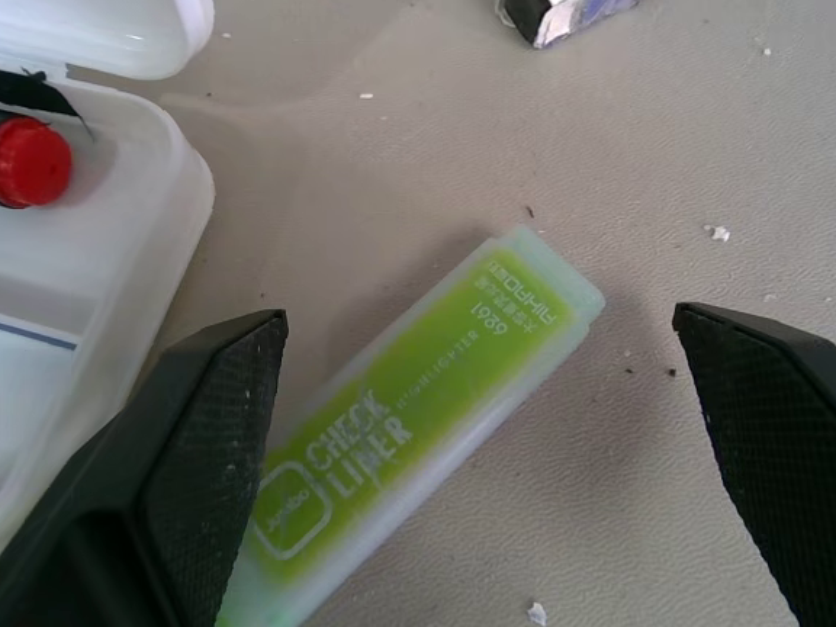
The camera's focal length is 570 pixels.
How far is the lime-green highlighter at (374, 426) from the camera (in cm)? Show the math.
Actual size ≈ 2.4 cm
Opposite edges: (331, 383), (436, 487)
Size in the image = √((436 - 331)² + (487 - 383)²) = 148 px
Distance = focal length × actual size / size in the image = 570 × 2.4 / 148 = 9.2 cm
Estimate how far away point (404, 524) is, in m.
0.097
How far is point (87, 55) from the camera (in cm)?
10.9
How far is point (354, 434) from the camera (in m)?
0.090
